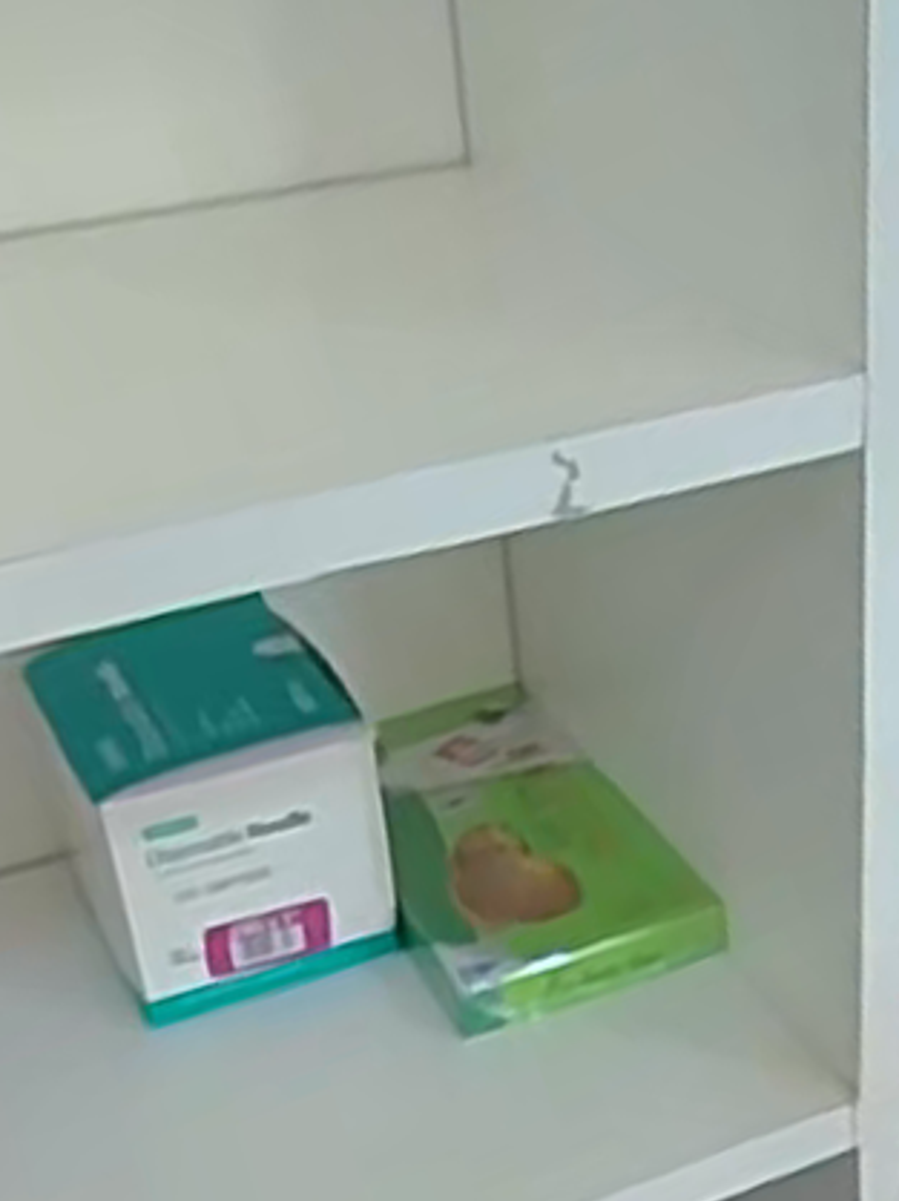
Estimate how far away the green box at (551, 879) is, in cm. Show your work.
Endpoints: (488, 690), (589, 997)
Physical size ≈ 11.1 cm
Apparent size = sqrt((589 - 488)^2 + (997 - 690)^2) = 323 px
Focal length ≈ 1920 px
Distance from the camera = focal length * physical size / apparent size = 1920 * 11.1 / 323 = 66.0 cm
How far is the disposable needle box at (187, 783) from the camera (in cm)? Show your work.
Endpoints: (178, 610), (283, 986)
Physical size ≈ 12.7 cm
Apparent size = sqrt((283 - 178)^2 + (986 - 610)^2) = 390 px
Distance from the camera = focal length * physical size / apparent size = 1920 * 12.7 / 390 = 62.5 cm
